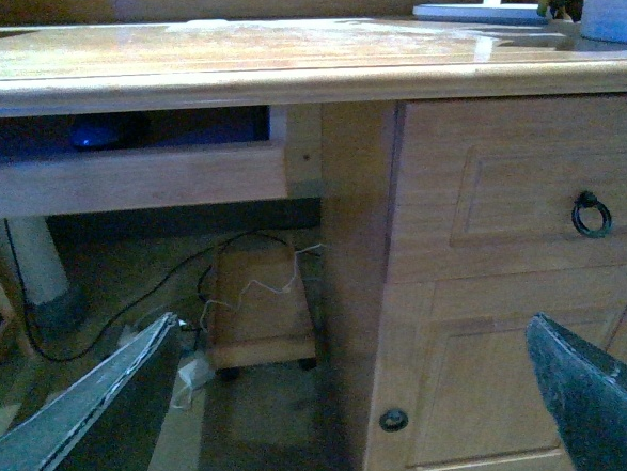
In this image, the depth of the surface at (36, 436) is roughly 2.5 in.
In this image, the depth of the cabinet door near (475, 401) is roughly 23.1 in.
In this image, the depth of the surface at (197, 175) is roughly 14.1 in.
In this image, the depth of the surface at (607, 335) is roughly 21.5 in.
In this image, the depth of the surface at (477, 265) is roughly 18.1 in.
